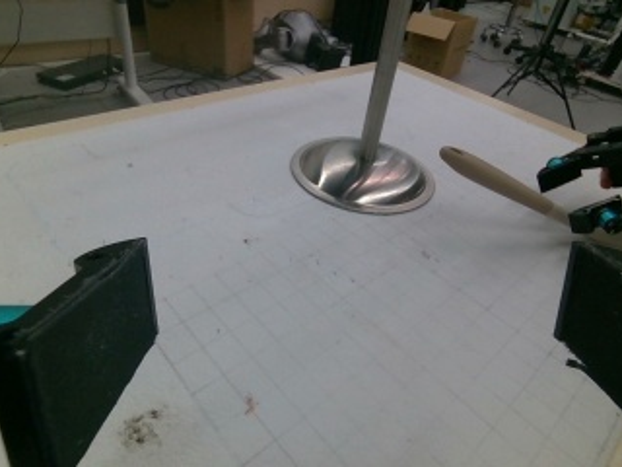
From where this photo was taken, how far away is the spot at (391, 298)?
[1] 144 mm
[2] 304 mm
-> 2
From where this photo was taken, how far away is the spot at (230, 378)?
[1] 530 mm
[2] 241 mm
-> 2
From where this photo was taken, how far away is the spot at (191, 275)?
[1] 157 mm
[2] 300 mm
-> 2
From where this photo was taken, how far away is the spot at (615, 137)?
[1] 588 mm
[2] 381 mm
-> 2
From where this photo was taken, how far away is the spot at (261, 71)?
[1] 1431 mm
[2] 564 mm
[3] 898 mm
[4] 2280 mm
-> 4
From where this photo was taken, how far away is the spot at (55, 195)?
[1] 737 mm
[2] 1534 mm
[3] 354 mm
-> 3
